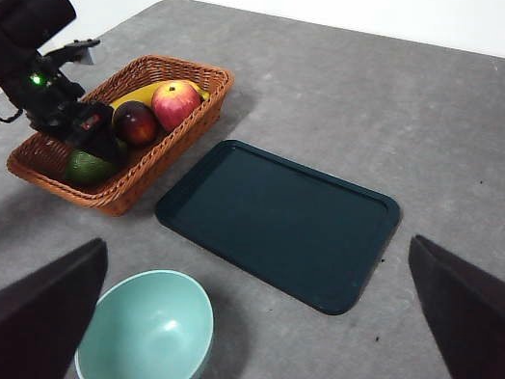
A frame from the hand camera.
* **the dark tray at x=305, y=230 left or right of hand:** Right.
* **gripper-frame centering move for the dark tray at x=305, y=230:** Right: 5.3 centimetres; down: 19.6 centimetres.
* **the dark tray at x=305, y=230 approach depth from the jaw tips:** 32.3 centimetres.
